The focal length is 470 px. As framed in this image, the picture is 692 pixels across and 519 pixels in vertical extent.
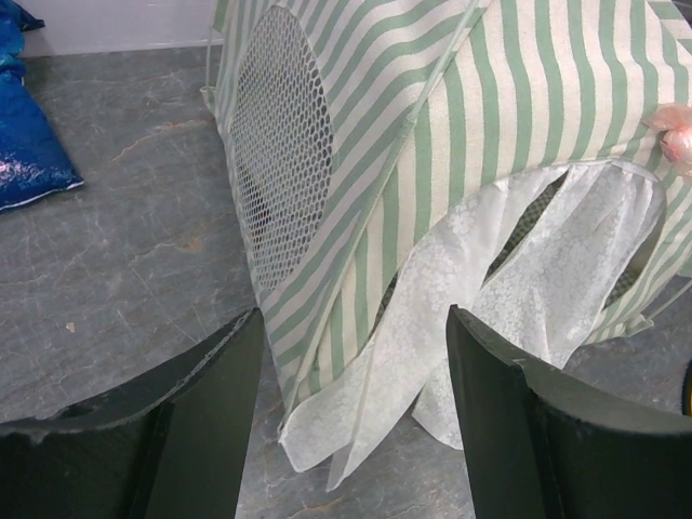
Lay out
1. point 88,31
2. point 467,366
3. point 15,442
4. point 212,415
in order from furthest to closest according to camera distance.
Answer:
point 88,31 → point 467,366 → point 212,415 → point 15,442

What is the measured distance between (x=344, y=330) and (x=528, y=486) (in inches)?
8.16

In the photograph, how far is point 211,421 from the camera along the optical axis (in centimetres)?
9.6

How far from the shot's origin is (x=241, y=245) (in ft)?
1.540

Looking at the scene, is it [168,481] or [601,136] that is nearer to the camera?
[168,481]

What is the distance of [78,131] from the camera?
499mm

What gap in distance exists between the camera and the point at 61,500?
0.177ft

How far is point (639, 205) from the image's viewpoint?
28.3 centimetres

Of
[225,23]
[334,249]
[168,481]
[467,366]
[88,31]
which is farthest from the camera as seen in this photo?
[88,31]

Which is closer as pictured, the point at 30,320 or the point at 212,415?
the point at 212,415

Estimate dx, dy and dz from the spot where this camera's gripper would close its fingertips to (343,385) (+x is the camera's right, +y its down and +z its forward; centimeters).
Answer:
(-0.5, 6.4, 15.7)

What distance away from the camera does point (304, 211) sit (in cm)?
29.8

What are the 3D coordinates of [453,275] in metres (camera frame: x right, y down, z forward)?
(0.066, 0.010, 0.286)

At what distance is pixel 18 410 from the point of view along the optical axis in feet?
1.270

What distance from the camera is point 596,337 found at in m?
0.444

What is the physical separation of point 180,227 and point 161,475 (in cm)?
42.4

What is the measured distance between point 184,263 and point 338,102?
10.45 inches

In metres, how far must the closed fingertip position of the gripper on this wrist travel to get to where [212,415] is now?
0.062

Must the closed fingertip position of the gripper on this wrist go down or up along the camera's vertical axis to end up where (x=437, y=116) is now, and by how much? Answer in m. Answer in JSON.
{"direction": "up", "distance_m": 0.084}

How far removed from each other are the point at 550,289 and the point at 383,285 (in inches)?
6.57

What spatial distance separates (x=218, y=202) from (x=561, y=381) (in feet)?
1.444

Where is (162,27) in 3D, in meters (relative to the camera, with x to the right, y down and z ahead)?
(-0.211, -0.268, 0.542)

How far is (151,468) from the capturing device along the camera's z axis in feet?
0.227

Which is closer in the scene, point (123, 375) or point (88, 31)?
point (123, 375)

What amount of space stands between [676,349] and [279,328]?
42.5 centimetres

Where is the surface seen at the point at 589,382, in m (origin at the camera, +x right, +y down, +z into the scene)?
(0.242, 0.122, 0.453)

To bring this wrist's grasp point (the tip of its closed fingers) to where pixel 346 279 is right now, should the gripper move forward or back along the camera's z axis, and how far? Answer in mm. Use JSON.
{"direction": "forward", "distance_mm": 109}
